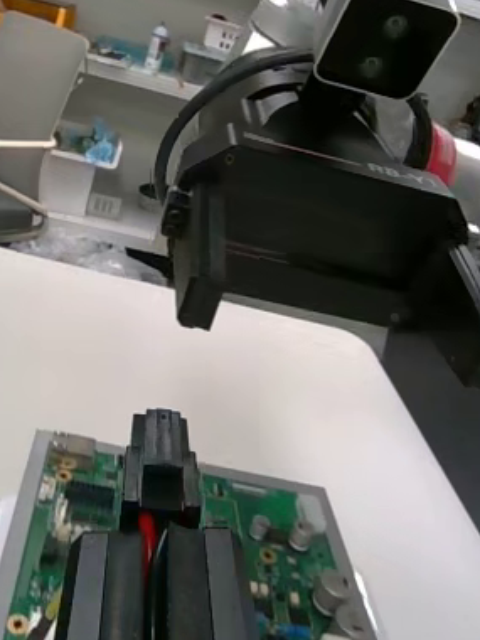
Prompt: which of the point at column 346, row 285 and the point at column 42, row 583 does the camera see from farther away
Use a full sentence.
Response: In terms of distance to the camera, between the point at column 346, row 285 and the point at column 42, row 583 the larger belongs to the point at column 42, row 583.

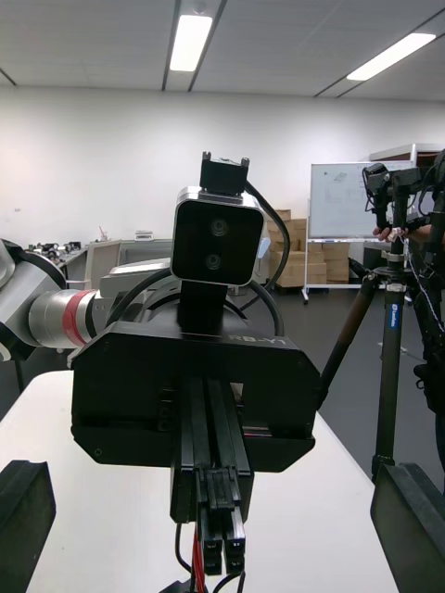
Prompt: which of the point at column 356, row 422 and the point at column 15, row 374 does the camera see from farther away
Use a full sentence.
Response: In terms of distance to the camera, between the point at column 356, row 422 and the point at column 15, row 374 the larger belongs to the point at column 15, row 374.

